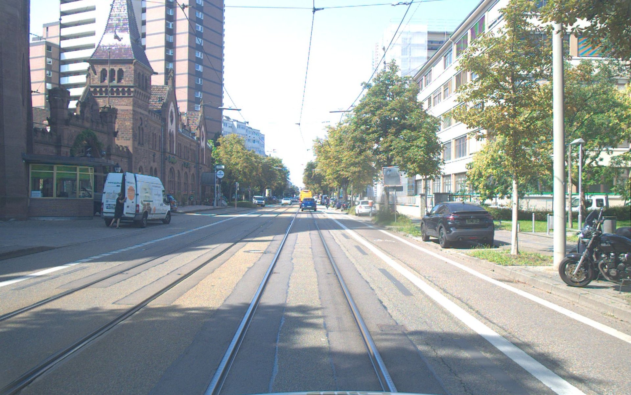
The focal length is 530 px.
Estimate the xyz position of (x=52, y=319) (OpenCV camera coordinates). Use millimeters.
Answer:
(-3365, 1491, 6667)

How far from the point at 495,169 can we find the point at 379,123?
795cm

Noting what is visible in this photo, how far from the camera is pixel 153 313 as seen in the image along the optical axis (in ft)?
23.4

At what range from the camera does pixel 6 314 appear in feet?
22.7

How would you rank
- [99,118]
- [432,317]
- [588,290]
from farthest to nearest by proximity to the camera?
[99,118] > [588,290] > [432,317]

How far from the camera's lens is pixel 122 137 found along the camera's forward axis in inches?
1746

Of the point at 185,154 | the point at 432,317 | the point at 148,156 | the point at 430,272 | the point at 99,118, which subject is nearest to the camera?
the point at 432,317

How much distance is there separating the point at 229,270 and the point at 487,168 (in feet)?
84.6

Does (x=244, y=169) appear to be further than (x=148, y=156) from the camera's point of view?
Yes

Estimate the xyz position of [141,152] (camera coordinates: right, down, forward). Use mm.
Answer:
(-15527, -3422, 45981)

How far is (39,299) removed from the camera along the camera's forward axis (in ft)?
26.1

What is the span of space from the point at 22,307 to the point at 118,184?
64.8ft

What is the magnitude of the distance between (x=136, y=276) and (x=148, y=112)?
40106 millimetres

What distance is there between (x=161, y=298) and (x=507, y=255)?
9735mm

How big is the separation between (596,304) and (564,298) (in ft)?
2.91

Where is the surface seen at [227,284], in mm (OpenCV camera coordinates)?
(-1675, 1551, 9591)

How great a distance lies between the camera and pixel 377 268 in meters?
12.1

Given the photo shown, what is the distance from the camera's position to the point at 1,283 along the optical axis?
9.38 meters

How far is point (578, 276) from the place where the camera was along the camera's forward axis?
9804 mm

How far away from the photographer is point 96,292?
339 inches

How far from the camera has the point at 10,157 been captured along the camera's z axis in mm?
25635

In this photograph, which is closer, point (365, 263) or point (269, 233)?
point (365, 263)

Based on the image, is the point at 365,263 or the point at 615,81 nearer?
the point at 365,263
